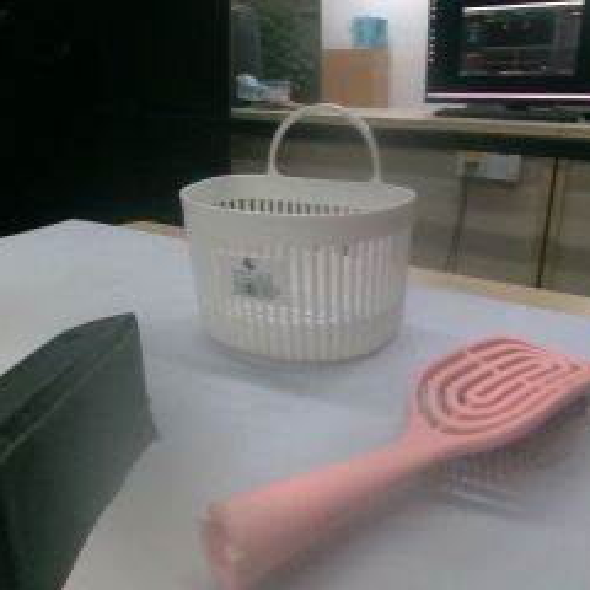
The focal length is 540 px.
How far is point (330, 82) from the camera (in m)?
3.049
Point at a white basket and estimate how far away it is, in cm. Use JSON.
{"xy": [298, 239], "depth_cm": 30.6}
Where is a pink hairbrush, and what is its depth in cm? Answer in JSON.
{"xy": [490, 392], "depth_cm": 26.0}
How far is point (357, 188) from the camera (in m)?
0.395
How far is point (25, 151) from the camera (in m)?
1.418
